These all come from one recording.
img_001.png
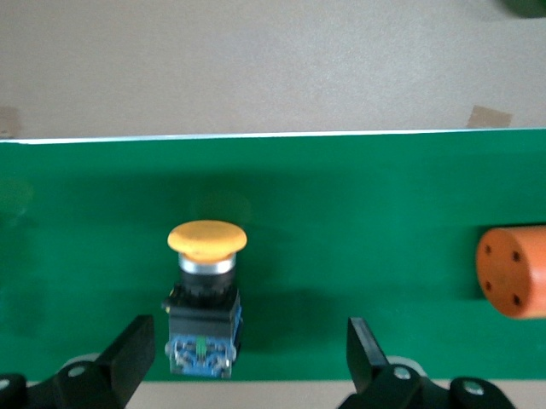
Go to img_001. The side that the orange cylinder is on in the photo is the right.
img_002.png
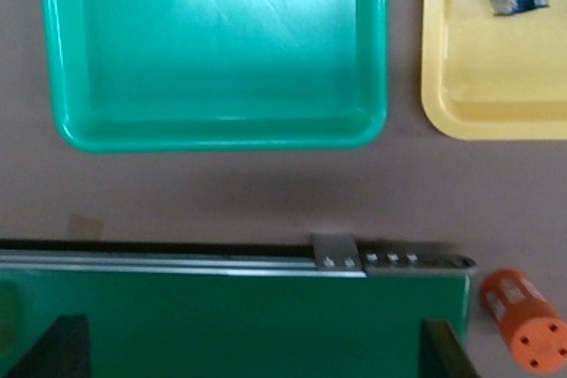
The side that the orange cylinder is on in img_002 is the right.
